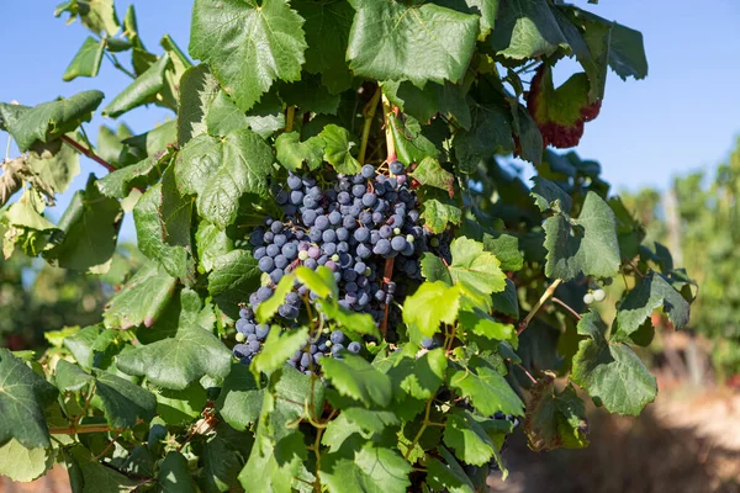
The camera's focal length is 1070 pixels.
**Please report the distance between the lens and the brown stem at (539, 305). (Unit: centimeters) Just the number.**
100.9

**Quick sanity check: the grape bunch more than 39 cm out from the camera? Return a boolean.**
True

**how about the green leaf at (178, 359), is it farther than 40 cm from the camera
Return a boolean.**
True

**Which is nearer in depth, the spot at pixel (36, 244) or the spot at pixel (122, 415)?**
spot at pixel (122, 415)

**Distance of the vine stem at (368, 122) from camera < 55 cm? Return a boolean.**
False

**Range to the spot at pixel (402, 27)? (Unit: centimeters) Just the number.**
84.9

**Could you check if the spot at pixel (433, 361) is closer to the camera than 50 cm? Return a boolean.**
False

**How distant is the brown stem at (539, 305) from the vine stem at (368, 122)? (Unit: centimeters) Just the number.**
24.1

